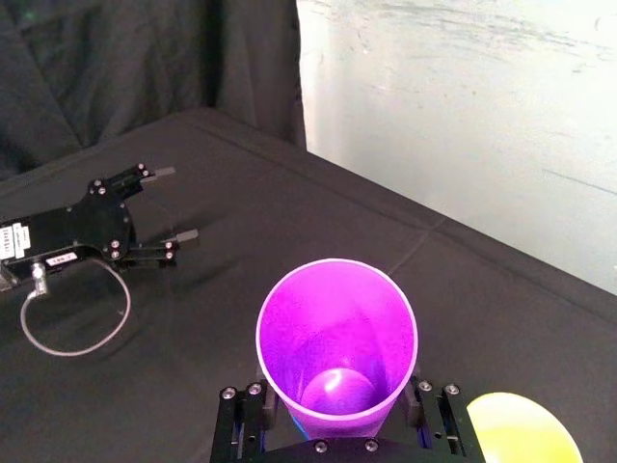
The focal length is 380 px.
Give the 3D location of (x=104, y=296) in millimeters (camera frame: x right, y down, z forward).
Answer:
(-234, 67, 425)

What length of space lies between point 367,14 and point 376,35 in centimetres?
4.0

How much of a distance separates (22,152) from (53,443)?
0.534 meters

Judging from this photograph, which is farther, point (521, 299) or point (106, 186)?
point (521, 299)

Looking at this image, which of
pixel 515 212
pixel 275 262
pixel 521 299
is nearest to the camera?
pixel 521 299

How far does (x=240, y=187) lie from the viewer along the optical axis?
0.566m

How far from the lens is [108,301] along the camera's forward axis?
1.375 ft

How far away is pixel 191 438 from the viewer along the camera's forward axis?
1.004ft

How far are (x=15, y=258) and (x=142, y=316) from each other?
0.136m

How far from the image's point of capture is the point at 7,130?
61.3cm

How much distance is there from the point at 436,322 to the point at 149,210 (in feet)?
1.339

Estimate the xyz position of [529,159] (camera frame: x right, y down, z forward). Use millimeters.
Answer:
(366, -131, 634)

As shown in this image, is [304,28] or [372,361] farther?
[304,28]

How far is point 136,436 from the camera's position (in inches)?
12.22

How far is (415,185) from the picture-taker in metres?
0.853

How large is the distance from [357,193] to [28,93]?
55.2cm

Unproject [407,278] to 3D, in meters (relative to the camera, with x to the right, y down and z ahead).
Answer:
(0.104, 0.044, 0.414)

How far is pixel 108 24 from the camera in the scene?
0.626m

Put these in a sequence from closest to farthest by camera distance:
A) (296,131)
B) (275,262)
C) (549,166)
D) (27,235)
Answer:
(27,235), (275,262), (549,166), (296,131)

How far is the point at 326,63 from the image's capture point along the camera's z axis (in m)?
0.864

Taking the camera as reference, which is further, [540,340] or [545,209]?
[545,209]

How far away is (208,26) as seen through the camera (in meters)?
0.726

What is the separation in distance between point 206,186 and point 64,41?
0.337 meters
